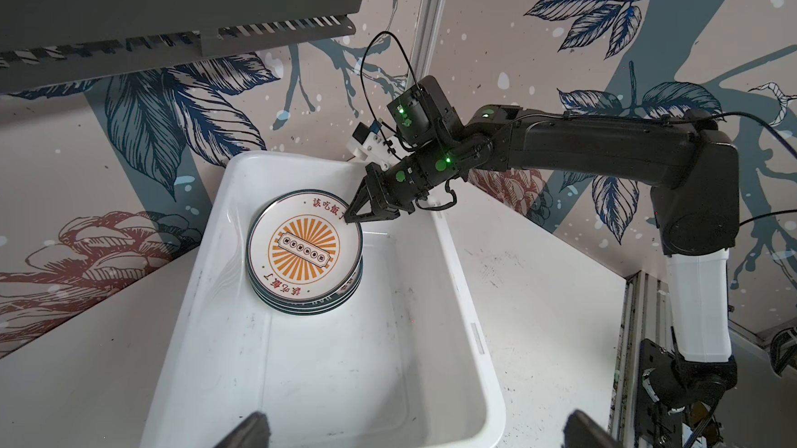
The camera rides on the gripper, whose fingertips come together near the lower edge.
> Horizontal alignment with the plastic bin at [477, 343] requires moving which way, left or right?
Looks like right.
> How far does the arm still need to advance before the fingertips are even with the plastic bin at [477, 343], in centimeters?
Roughly 21.2 cm ahead of the tips.
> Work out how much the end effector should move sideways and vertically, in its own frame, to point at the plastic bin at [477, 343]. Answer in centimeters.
It's 7.6 cm to the right and 16.4 cm down in the gripper's frame.
